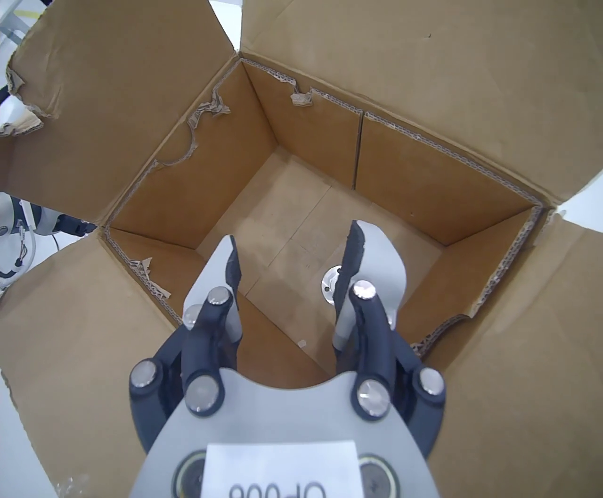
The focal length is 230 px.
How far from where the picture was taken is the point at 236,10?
47.4 cm

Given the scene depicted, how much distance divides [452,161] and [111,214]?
0.31 m

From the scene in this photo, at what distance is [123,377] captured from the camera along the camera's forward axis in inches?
6.00

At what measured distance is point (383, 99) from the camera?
167 mm

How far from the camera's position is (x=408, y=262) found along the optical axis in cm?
28.9

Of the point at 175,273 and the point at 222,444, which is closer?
the point at 222,444

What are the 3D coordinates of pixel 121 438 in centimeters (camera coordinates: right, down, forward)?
(-10.9, 12.7, 13.4)

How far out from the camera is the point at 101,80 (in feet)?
0.53

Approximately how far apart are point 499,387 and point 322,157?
279 mm

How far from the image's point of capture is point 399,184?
235mm

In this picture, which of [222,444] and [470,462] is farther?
[470,462]

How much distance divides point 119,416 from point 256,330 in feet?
0.46

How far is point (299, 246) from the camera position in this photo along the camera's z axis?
33.0 cm

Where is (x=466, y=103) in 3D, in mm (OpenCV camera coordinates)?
(114, -89, 137)

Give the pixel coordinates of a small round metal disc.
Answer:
[330,282]

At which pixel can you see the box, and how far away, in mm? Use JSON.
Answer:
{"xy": [424, 180], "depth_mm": 202}

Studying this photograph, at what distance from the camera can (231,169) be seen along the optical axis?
1.035ft

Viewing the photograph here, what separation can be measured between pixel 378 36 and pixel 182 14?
0.16m

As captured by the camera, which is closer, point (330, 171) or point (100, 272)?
point (100, 272)
